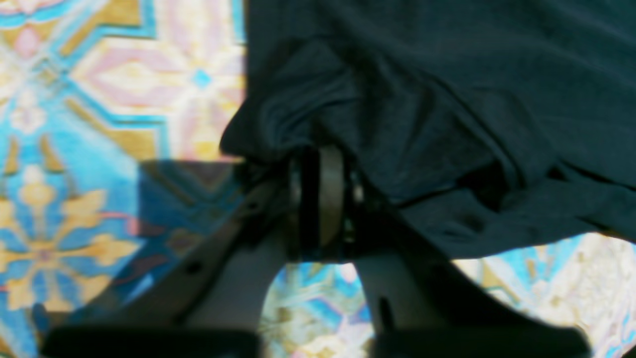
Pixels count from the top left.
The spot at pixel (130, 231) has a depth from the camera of 106 mm.
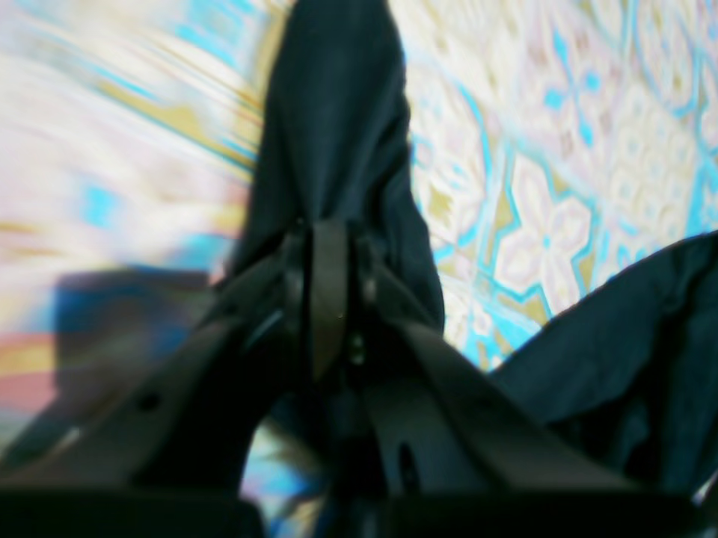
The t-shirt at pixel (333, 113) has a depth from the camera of 152 mm.
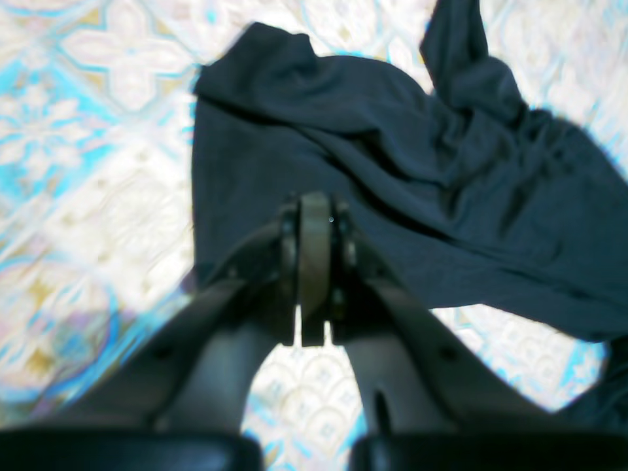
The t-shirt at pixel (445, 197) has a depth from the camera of 343 mm.
